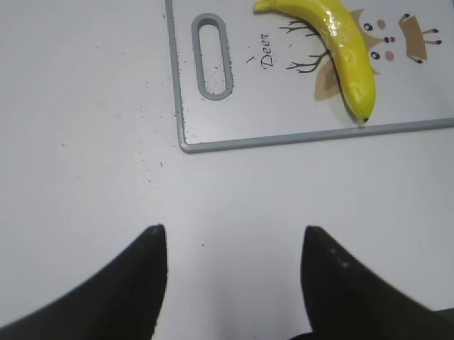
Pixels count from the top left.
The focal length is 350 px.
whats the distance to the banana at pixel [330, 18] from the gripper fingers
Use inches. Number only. 13
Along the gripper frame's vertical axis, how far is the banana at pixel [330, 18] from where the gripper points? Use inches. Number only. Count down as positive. -3
